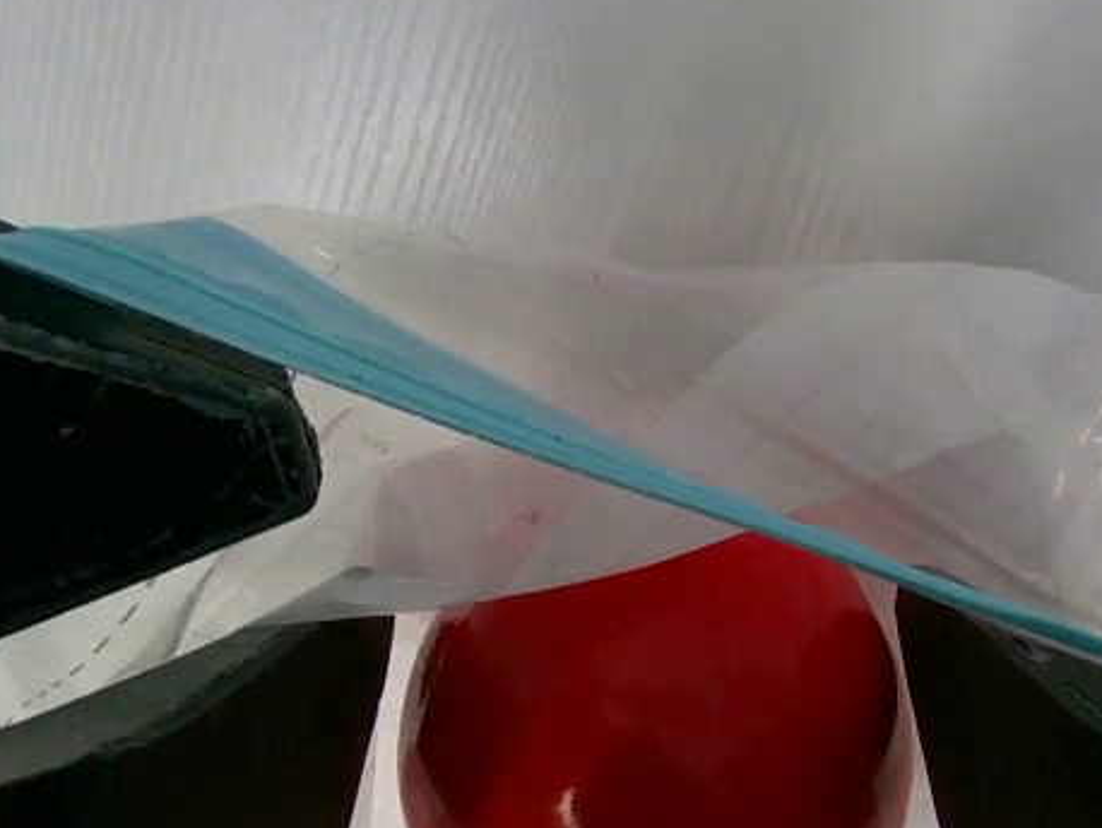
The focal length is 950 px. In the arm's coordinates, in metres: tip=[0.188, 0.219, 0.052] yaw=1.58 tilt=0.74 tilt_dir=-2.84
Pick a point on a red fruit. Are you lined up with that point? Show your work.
Red fruit: pixel (658, 773)
Where the gripper would land if it went straight down: (642, 583)
Gap right in the image ≈ 0.011 m
Gap up in the image ≈ -0.013 m
Image right, in the arm's axes = (cos(yaw), sin(yaw)) = (cos(1.58), sin(1.58)) = (-0.009, 1.000)
Image up, in the arm's axes = (-sin(yaw), cos(yaw)) = (-1.000, -0.009)
Move = gap right × image right + gap up × image up = 0.011 × (-0.009, 1.000) + (-0.013) × (-1.000, -0.009) = (0.013, 0.011) m
New position = tip + move = (0.188, 0.219) + (0.013, 0.011) = (0.201, 0.230) m
Distance to move = √(0.013² + 0.011²) = 0.017 m
Lined up (within 0.02 m)? 0.017 < 0.02, so yes
